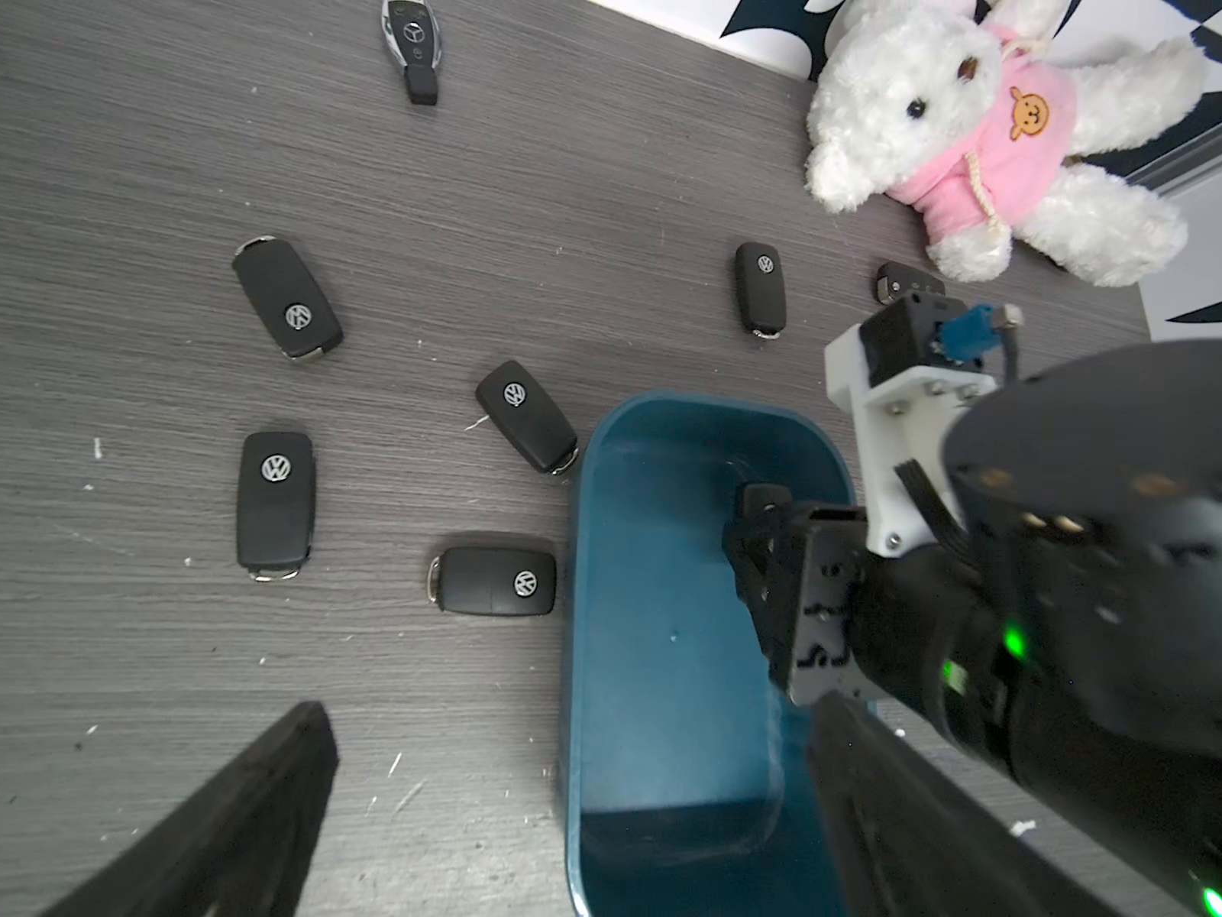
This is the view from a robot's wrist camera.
What's the overall length of the black car key seen at <280, 288>, in centimetres? Round it. Just the number.

7

For this image, determine the depth of the black car key seen at <280, 288>. (Unit: centimetres) Round it. Just the number.

28

